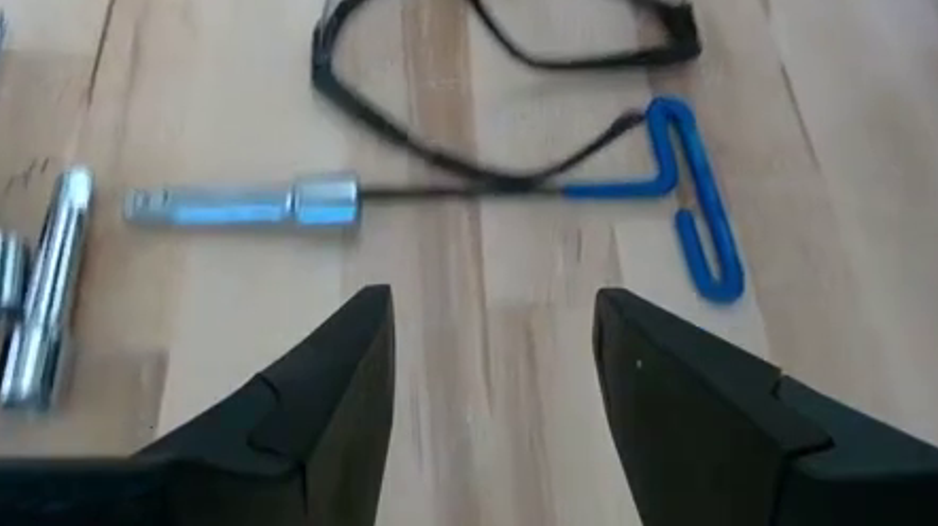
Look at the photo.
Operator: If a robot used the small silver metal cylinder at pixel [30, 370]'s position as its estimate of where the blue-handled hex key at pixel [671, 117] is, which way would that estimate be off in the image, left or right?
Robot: left
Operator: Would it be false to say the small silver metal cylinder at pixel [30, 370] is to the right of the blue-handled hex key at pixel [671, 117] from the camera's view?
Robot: yes
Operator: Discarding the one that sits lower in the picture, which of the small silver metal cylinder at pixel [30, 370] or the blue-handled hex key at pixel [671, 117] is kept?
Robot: the blue-handled hex key
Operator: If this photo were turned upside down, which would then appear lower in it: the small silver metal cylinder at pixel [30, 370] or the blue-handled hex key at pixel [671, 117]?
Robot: the blue-handled hex key
